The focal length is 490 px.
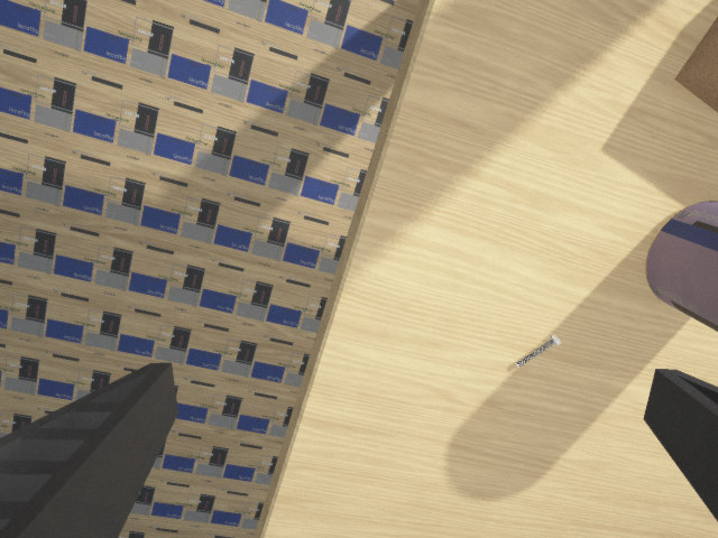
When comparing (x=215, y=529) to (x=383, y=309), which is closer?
(x=383, y=309)

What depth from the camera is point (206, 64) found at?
948mm

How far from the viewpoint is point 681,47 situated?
257 mm

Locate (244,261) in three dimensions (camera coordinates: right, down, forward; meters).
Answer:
(-0.252, -0.016, 1.085)

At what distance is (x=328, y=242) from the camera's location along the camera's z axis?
109.4 centimetres

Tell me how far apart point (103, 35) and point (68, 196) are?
31.8 centimetres

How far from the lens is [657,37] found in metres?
0.254

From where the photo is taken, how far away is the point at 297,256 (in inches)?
43.14

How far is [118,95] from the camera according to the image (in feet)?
3.106

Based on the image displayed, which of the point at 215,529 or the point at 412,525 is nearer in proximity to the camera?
the point at 412,525

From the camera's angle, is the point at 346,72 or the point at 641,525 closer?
the point at 641,525

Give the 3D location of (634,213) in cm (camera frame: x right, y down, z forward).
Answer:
(15.8, -3.2, 28.5)

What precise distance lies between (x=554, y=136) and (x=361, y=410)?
0.194m

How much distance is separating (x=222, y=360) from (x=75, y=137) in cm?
55.9

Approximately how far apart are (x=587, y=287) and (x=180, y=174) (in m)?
0.894

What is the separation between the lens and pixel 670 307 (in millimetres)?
309

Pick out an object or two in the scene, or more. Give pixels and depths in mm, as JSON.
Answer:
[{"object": "bolt", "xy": [540, 350], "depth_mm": 303}]

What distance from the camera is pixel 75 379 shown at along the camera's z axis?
1.126 meters
